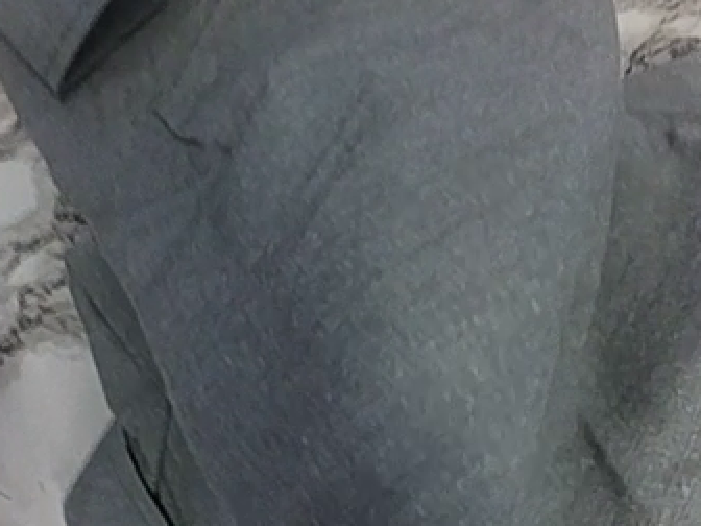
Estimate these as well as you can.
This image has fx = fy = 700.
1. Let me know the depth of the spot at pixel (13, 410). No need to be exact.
Roughly 216 mm from the viewpoint.
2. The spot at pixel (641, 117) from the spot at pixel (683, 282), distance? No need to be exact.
Estimated: 58 mm.
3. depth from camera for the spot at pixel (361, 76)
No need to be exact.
I'd say 200 mm.
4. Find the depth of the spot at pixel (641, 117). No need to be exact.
The depth is 205 mm.
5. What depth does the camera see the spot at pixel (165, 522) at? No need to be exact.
Roughly 203 mm.
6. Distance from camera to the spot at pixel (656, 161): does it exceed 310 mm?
no
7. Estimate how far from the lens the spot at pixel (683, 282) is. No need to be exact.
It's about 180 mm away.
